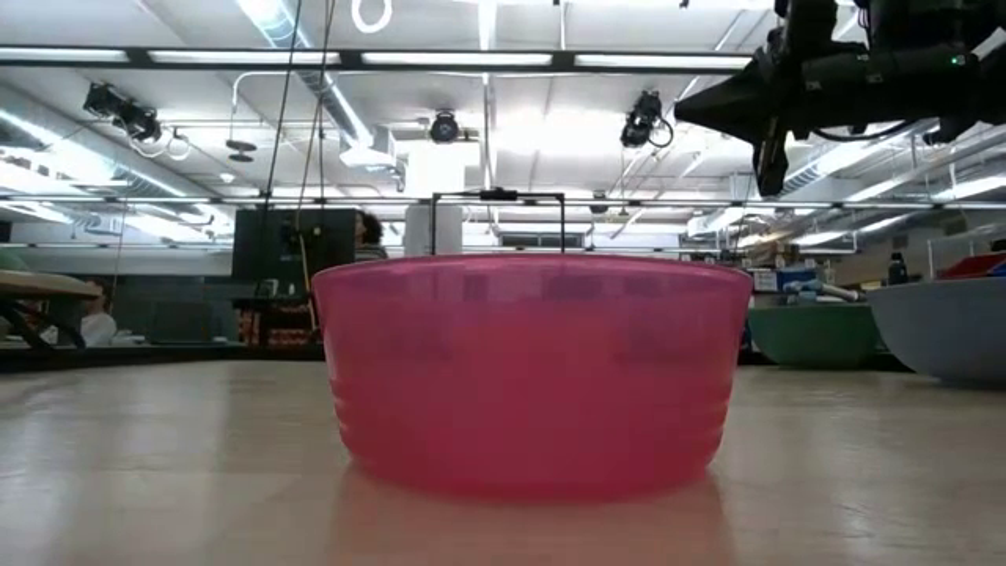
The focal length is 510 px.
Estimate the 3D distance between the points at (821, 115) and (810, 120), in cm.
0.8
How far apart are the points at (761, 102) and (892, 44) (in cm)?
12.2
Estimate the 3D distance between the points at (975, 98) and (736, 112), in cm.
16.2
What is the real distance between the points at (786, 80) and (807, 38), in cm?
4.1
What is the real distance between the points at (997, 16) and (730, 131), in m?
0.18
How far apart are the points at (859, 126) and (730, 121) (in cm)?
9.7
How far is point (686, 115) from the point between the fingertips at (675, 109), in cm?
1.2
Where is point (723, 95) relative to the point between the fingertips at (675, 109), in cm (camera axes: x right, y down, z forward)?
3.2, -0.3, -2.6
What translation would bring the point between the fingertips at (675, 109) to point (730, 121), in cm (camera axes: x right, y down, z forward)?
4.0, 1.7, -2.0
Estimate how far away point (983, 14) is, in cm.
37.8
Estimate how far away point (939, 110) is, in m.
0.39
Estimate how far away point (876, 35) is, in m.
0.42
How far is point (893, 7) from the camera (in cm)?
39.9
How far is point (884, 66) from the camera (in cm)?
38.7
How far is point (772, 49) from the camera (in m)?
0.47
